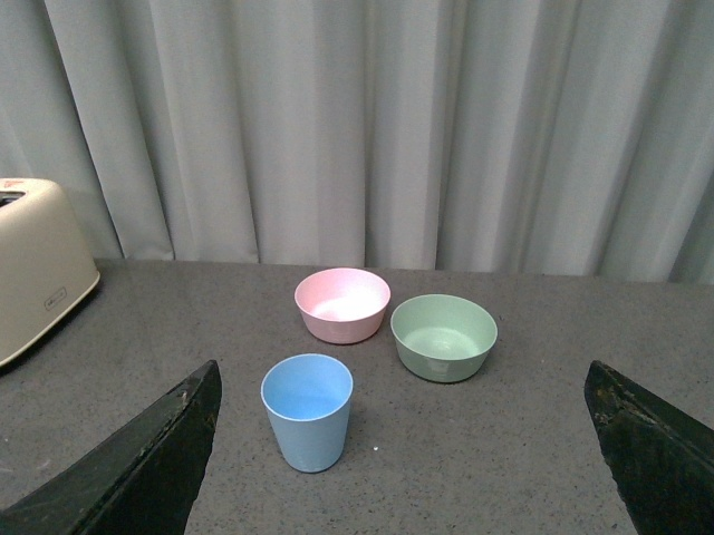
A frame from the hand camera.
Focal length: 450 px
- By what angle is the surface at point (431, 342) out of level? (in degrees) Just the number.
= 2
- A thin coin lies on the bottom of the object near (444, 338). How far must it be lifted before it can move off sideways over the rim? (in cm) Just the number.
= 4.0
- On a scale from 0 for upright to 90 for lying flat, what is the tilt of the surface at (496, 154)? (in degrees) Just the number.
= 1
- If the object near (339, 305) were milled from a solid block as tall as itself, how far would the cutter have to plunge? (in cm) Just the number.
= 3.9
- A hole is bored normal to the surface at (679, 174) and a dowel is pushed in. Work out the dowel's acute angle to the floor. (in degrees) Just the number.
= 3
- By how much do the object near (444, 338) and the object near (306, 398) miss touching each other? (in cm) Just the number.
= 9.6
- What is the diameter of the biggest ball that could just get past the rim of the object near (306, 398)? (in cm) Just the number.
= 7.1
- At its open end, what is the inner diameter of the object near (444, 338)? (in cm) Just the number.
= 11.8
